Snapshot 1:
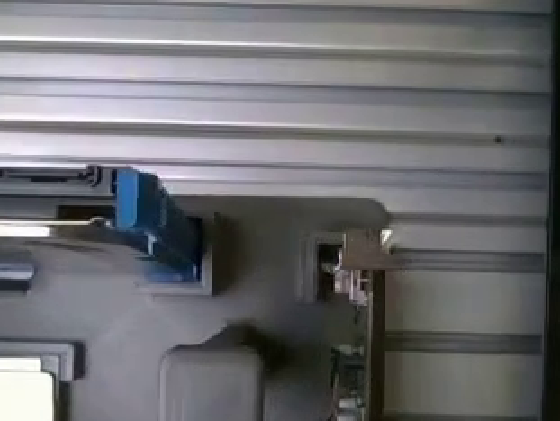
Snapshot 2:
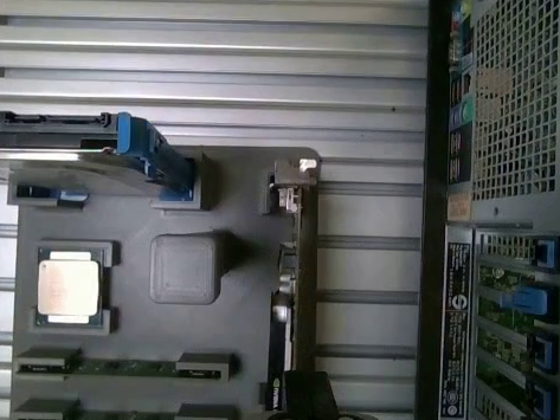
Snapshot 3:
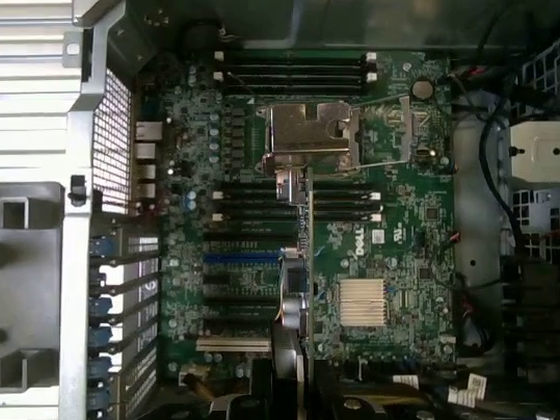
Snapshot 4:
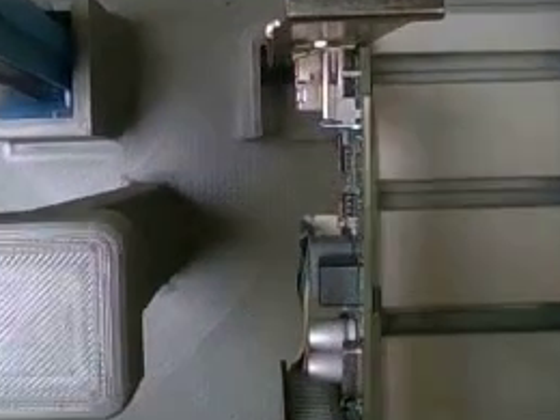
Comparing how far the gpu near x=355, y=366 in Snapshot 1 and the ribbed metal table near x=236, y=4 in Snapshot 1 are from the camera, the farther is the ribbed metal table.
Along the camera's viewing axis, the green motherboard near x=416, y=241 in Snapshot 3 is 0.403 metres out.
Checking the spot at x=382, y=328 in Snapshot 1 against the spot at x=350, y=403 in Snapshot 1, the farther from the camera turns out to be the spot at x=382, y=328 in Snapshot 1.
